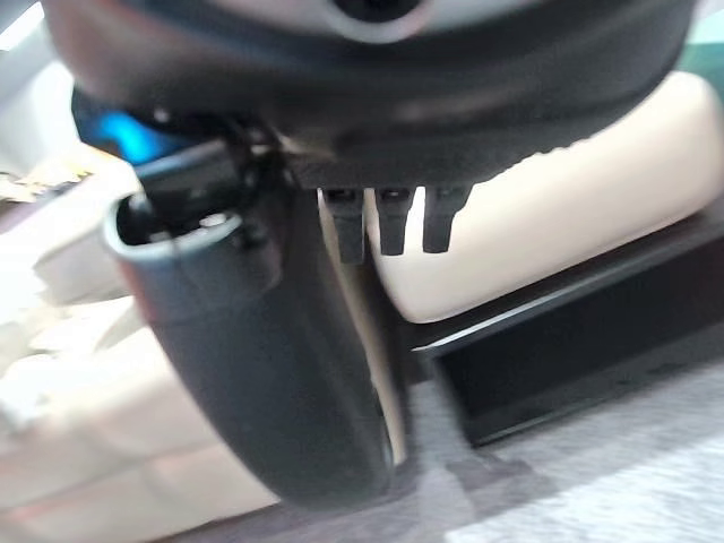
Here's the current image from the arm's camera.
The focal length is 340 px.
Prompt: How far from the camera would you say the spot at pixel (533,307) is?
Response: The depth is 36.4 cm.

Prompt: How far back is the spot at pixel (24,421) relative to the spot at pixel (321,509), as seen by the camera?
Response: By about 25.0 cm.

Prompt: Which one's further back, the spot at pixel (210,227) or the spot at pixel (560,396)?
Response: The spot at pixel (560,396) is further.

Prompt: What depth does the camera see the spot at pixel (134,428) at?
Response: Around 37.7 cm.

Prompt: Give me the depth of the spot at pixel (669,373).
Response: Estimated at 39.4 cm.

Prompt: What's the straight distance from the spot at pixel (210,227) over to the spot at pixel (669,373)?
Response: Straight line: 52.6 cm.

Prompt: distance the spot at pixel (321,509) and the spot at pixel (134,428)
Response: roughly 38.4 cm

Prompt: Judging from the image, how far is the spot at pixel (533,307) from the spot at pixel (560,396)?
Response: ~14.5 cm

